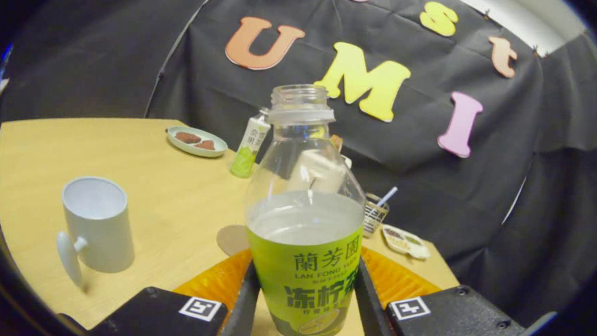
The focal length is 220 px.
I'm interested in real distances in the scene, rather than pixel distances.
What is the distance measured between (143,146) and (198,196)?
28.6 cm

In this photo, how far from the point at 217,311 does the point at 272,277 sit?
4.0 centimetres

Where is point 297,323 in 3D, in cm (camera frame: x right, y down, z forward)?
(-0.2, 11.4, 10.5)

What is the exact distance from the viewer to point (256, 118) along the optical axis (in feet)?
1.902

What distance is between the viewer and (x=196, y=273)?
23.2 cm

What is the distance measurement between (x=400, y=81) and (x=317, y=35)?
1.368 ft

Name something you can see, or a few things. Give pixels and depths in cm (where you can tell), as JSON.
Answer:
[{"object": "desk", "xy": [166, 205], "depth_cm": 34.1}, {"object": "snack dish", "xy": [196, 141]}, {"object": "white mug", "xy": [97, 224]}, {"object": "open juice bottle", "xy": [304, 232], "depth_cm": 9.1}, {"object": "small green-and-white bottle", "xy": [249, 147], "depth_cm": 58.4}, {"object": "coaster", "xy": [232, 239], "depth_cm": 33.3}]

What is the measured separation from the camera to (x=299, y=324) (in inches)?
4.12

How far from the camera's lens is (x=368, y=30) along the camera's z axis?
2.396ft

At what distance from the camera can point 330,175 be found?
9.9cm

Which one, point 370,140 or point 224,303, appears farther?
point 370,140

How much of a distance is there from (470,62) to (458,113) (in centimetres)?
32.8

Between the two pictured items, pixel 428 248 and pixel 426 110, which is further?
pixel 426 110

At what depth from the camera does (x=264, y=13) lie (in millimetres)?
767

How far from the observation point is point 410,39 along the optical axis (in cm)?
70.1

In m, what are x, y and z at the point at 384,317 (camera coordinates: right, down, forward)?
(0.034, 0.070, 0.063)

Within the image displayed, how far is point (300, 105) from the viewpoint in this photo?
9.9 centimetres

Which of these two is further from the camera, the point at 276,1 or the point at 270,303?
the point at 276,1
